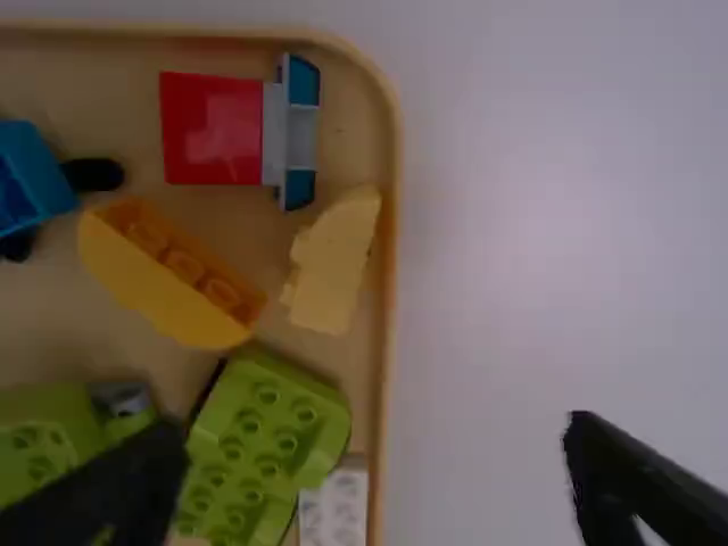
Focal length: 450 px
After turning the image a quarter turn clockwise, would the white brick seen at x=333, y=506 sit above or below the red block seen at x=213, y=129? Below.
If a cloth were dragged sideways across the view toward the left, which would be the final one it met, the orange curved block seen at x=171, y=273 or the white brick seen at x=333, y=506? The orange curved block.
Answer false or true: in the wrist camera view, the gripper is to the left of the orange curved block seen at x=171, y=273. False.
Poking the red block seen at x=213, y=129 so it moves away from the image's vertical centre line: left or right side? Right.
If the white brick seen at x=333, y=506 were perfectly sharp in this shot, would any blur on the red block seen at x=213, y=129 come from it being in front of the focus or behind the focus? In front of the focus.
